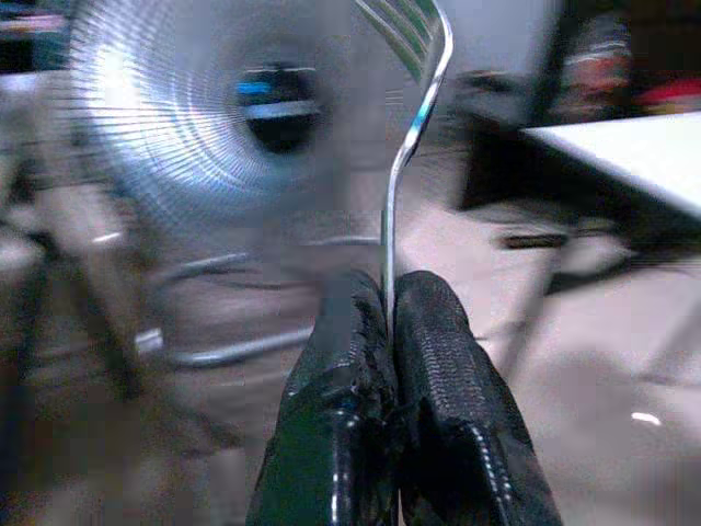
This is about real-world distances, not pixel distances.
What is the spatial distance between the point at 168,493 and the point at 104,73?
739 mm

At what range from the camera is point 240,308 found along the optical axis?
627 mm

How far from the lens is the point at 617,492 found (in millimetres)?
836

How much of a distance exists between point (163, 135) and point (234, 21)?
13.3 centimetres

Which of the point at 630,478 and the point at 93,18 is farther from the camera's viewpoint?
the point at 630,478

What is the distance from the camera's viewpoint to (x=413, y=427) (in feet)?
0.207

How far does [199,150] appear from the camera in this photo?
469 mm

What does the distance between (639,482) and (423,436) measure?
1.046m

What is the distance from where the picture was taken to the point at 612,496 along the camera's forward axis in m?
0.828

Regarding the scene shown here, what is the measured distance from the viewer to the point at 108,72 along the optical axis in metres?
0.425

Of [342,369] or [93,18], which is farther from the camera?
[93,18]

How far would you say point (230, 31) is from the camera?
1.446 ft

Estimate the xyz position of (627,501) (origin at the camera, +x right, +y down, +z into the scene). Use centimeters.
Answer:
(51.4, 44.9, 82.4)

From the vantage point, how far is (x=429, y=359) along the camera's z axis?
66mm

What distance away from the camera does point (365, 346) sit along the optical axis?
68 millimetres

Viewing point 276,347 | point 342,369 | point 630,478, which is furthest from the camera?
point 630,478

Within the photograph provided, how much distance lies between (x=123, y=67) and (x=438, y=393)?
47.7cm

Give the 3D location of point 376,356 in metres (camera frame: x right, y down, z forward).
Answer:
(0.004, 0.015, 0.067)

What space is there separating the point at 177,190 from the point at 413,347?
18.04 inches

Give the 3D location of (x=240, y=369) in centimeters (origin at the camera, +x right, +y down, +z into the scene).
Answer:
(-14.0, 14.4, 57.6)

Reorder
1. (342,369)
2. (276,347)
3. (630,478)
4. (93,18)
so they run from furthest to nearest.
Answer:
1. (630,478)
2. (276,347)
3. (93,18)
4. (342,369)

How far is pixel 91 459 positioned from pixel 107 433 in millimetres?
54

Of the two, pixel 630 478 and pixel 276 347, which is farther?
pixel 630 478
